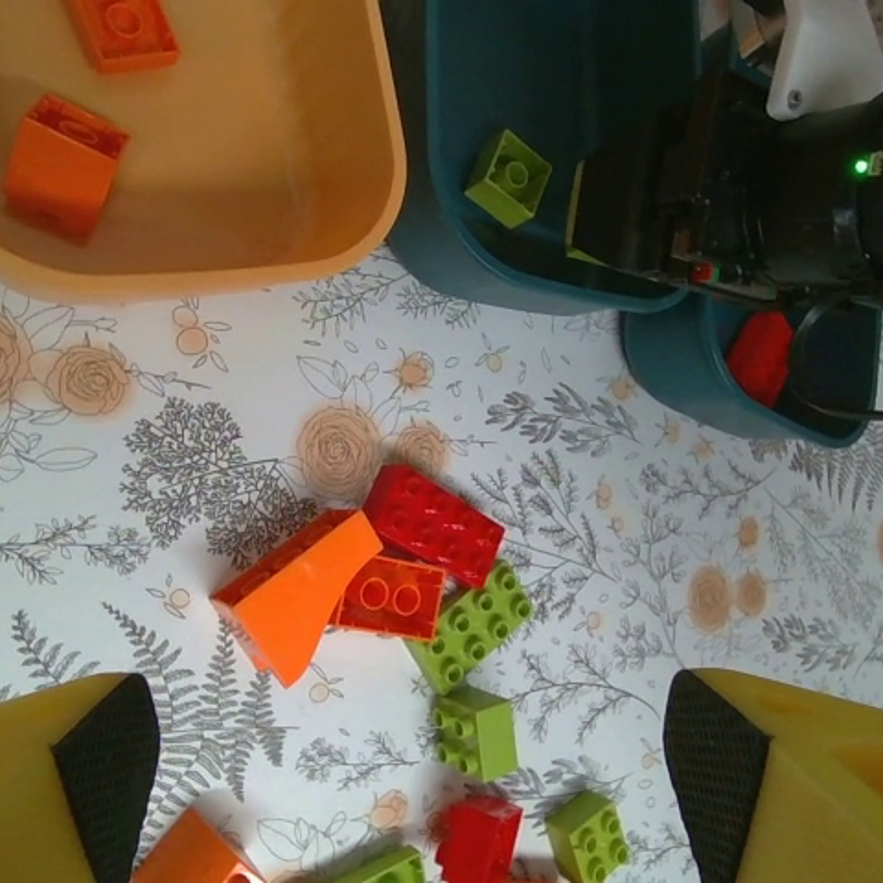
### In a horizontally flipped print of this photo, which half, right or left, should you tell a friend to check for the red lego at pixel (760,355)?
Left

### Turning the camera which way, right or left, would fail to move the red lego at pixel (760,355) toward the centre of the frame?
Left

